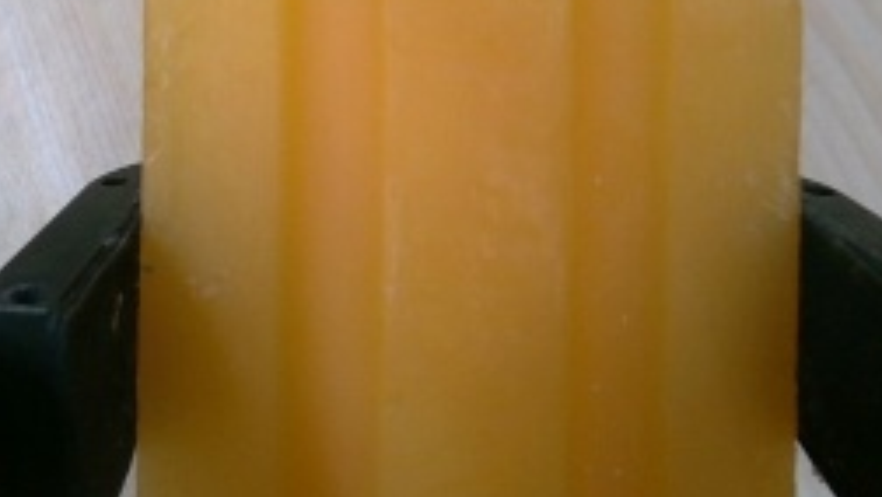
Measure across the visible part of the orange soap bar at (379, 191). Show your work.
True size ≈ 6.6 cm
Edge pixels: (141, 189), (799, 196)
Size in pixels = sqrt((799 - 141)^2 + (196 - 189)^2) = 658 px
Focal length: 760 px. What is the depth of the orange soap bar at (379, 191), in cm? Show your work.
Depth = focal length * true size / size in pixels = 760 * 6.6 / 658 = 7.6 cm
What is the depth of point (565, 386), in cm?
7.4
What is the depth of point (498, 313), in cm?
7.3
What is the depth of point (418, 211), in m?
0.073
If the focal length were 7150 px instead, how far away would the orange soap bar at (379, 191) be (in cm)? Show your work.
Depth = focal length * true size / size in pixels = 7150 * 6.6 / 658 = 71.7 cm
